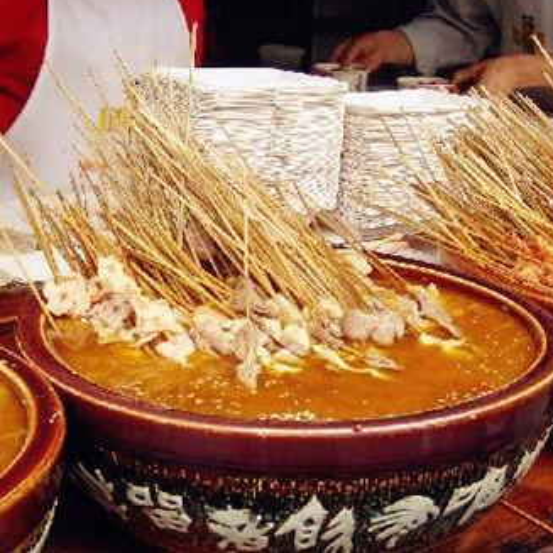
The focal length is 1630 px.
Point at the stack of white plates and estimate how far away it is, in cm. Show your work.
Pixel: (262, 120)
Edges: (151, 71), (339, 156)
Size in the image = sqrt((339 - 151)^2 + (156 - 71)^2) = 206 px
Physical size: about 26.4 cm
Distance = focal length * physical size / size in the image = 1630 * 26.4 / 206 = 208.9 cm
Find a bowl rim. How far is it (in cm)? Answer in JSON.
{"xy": [322, 430], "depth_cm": 120.8}
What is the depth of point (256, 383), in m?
1.290
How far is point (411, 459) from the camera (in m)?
1.236
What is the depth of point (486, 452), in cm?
127.1
